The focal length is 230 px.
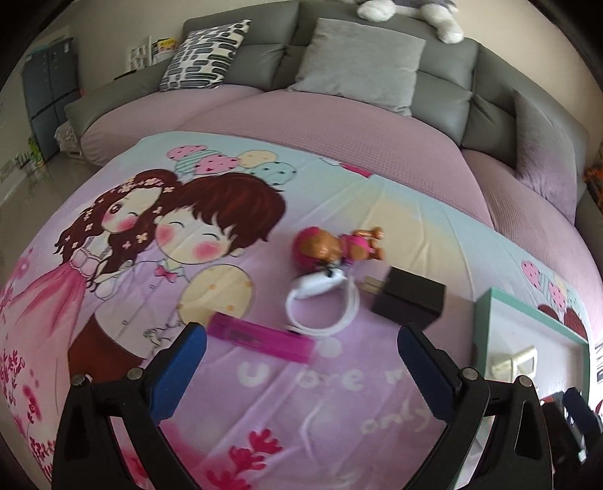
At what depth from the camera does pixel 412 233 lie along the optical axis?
0.782 ft

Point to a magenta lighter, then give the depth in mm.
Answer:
(260,340), 157 mm

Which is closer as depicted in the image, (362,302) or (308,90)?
(362,302)

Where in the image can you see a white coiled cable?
(320, 301)

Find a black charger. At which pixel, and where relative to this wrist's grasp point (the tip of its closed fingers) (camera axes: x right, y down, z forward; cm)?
(409, 298), offset (7.9, -0.7, 2.2)

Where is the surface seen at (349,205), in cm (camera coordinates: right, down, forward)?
(5.6, -6.1, 25.6)

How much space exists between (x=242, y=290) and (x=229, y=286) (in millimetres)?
12

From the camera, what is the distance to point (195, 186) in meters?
0.257

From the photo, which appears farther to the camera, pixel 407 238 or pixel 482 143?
pixel 482 143

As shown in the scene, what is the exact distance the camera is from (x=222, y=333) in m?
0.156

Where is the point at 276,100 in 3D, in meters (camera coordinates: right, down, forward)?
(-0.067, -0.442, 0.531)

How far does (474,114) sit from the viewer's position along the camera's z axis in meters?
0.555

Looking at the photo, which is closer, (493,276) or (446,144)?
(493,276)

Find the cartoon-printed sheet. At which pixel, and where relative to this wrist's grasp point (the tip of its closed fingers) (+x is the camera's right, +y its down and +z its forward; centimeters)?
(264, 395), offset (-2.5, 5.9, 0.8)

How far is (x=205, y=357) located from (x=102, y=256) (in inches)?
6.75

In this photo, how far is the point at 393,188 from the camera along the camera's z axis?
0.970ft

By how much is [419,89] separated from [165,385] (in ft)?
3.053

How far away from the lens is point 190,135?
0.366m

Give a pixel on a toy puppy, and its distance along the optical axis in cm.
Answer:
[338,246], 18.0 cm

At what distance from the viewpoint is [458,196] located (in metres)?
0.339

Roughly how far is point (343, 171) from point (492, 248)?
9.60 inches

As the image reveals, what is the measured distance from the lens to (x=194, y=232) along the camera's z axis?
0.214m
